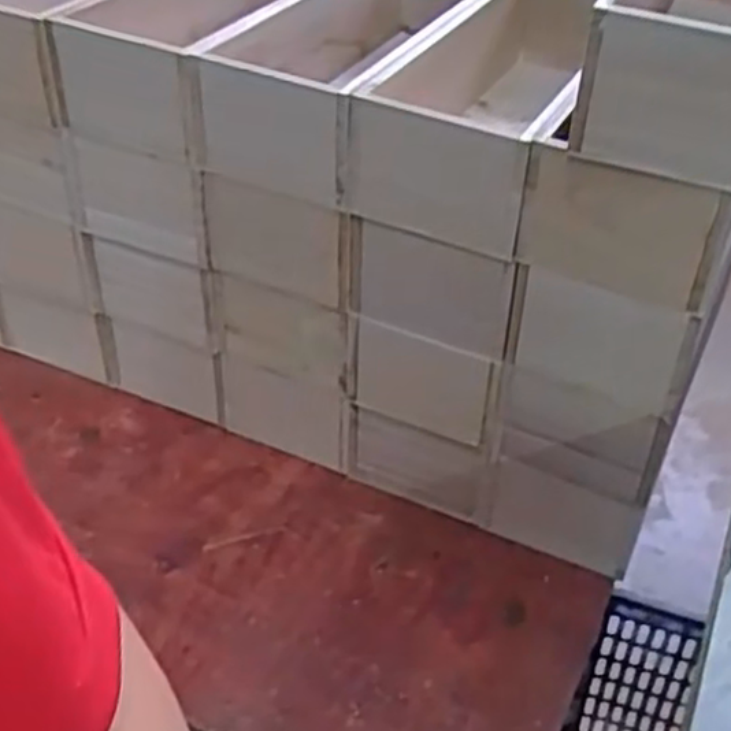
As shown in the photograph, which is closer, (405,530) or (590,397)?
(590,397)

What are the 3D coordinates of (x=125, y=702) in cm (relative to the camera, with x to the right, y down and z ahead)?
(-6.7, 9.4, 27.6)

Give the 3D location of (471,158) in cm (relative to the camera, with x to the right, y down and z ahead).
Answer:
(6.7, -13.2, 60.1)

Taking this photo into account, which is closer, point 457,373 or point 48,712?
point 48,712

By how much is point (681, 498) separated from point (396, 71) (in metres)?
1.023

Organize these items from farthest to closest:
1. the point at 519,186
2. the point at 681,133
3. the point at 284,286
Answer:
the point at 284,286
the point at 519,186
the point at 681,133

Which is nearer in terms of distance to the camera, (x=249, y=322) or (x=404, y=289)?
(x=404, y=289)

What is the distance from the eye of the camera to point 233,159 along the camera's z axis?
701 millimetres

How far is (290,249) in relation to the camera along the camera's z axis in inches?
28.70

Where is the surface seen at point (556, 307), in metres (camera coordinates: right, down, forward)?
(0.131, -0.040, 0.649)

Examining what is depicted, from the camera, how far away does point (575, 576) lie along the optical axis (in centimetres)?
77.3

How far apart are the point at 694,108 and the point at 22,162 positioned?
0.550 m

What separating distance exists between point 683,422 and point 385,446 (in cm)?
90.8

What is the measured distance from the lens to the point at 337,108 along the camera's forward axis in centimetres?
62.4

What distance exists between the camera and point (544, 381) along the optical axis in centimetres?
69.2

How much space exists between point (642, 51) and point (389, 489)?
0.454 metres

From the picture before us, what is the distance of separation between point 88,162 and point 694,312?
482mm

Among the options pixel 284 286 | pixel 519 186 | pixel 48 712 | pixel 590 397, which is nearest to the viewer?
pixel 48 712

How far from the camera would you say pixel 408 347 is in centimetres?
73.6

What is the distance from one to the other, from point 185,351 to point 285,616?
0.256 m

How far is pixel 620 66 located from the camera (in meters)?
0.525

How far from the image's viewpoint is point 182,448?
89.1 cm

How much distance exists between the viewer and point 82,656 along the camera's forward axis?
241 millimetres
